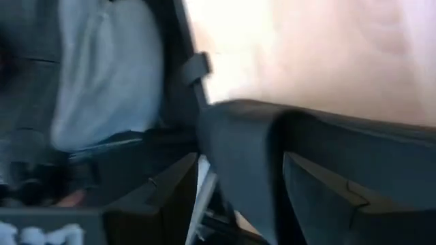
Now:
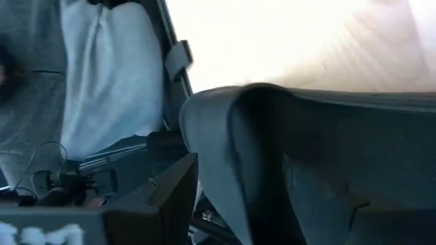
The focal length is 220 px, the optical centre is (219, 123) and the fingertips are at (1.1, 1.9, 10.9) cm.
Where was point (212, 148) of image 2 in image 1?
[244, 158]
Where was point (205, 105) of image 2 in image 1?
[239, 120]
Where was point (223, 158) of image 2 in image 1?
[257, 168]
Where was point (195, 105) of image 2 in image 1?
[226, 119]
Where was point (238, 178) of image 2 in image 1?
[272, 185]
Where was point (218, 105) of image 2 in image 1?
[254, 122]
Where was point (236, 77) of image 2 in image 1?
[251, 86]
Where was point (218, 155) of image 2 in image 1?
[251, 165]
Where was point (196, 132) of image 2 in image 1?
[225, 140]
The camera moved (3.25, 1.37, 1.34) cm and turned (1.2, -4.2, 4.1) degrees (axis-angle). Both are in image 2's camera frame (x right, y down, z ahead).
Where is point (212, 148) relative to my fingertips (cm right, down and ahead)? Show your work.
Match in image 1: (244, 158)
Lens distortion: small
Without the rotation = (244, 158) rotated by (-1.2, 4.2, -4.1) degrees = (263, 161)
Disparity in x = 263 - 212 = 51 px
Pixels from centre = 263 - 219 = 44 px
Depth = (focal length × move right - pixels from centre × move ahead) / disparity = (220 × 3.25 - 44 × 1.34) / 51 = (715 - 58.96) / 51 = 656.04 / 51 = 12.9 cm
Right of the camera = (x - centre x) × depth / focal length = (212 - 219) × 12.9 / 220 = -0.4 cm
Down from the camera = (y - centre y) × depth / focal length = (148 - 123) × 12.9 / 220 = 1.5 cm
From the fingertips = (right, down, depth) - fingertips = (-0.4, 1.5, 12.9) - (1.1, 1.9, 10.9) = (-1.5, -0.4, 2.0) cm
Between the fingers? no
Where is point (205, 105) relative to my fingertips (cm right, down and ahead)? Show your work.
Match in image 1: (239, 120)
Lens distortion: small
Without the rotation = (239, 120) rotated by (-1.2, 4.2, -4.1) degrees = (255, 123)
Disparity in x = 255 - 205 = 50 px
Pixels from centre = 255 - 219 = 36 px
Depth = (focal length × move right - pixels from centre × move ahead) / disparity = (220 × 3.25 - 36 × 1.34) / 50 = (715 - 48.24) / 50 = 666.76 / 50 = 13.3 cm
Right of the camera = (x - centre x) × depth / focal length = (205 - 219) × 13.3 / 220 = -0.8 cm
Down from the camera = (y - centre y) × depth / focal length = (105 - 123) × 13.3 / 220 = -1.1 cm
From the fingertips = (right, down, depth) - fingertips = (-0.8, -1.1, 13.3) - (1.1, 1.9, 10.9) = (-1.9, -3.0, 2.4) cm
Between the fingers? no
